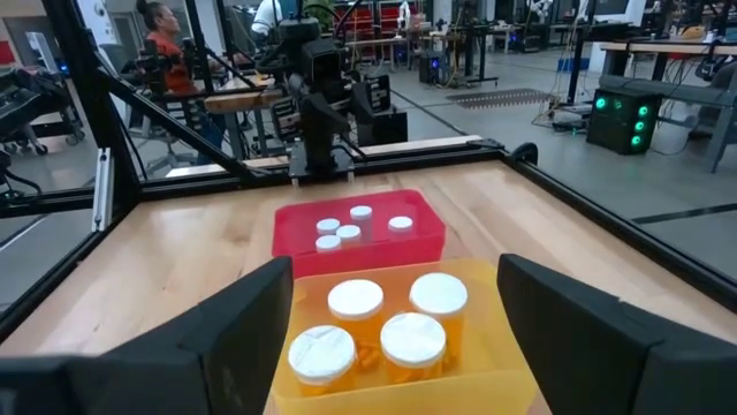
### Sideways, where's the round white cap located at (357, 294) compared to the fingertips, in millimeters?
19 mm to the left.

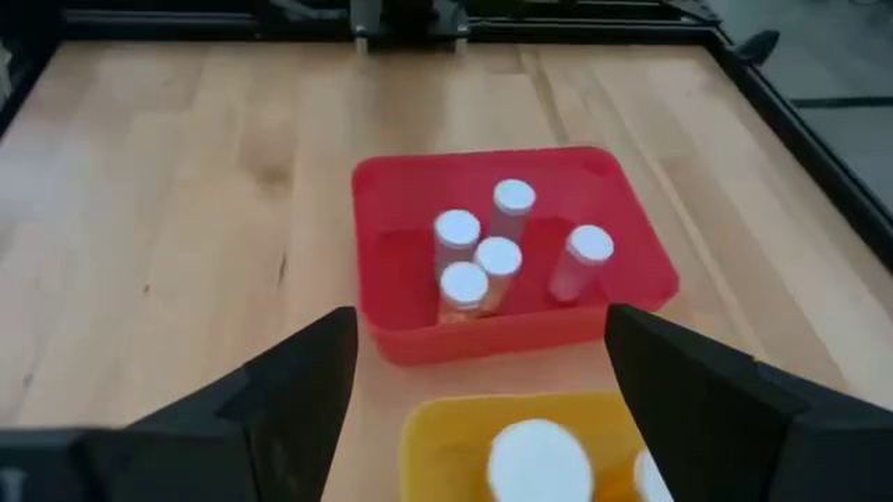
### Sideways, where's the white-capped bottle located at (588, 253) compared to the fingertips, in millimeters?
76 mm to the right.

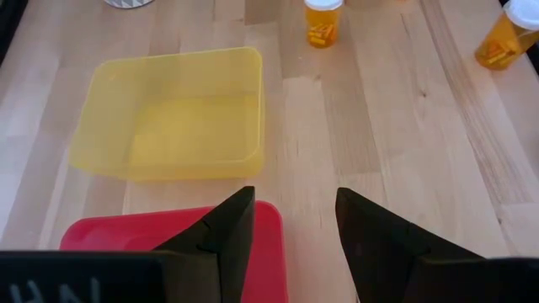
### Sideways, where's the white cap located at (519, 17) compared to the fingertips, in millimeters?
221 mm to the right.

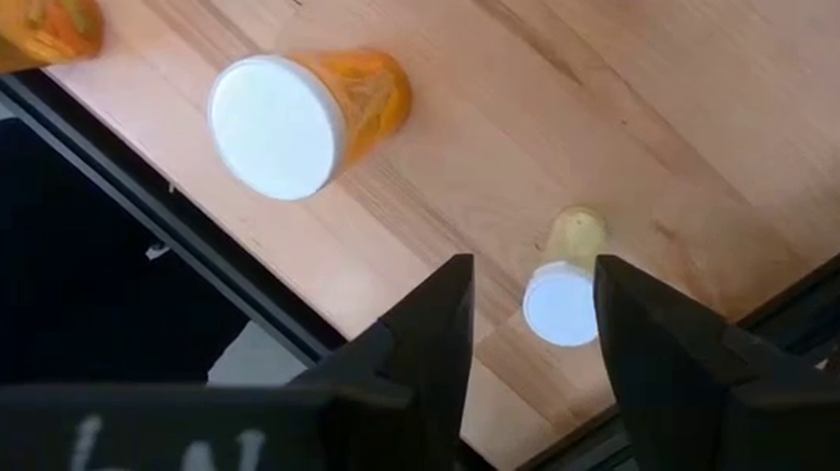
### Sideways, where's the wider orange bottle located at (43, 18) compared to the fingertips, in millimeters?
194 mm to the left.

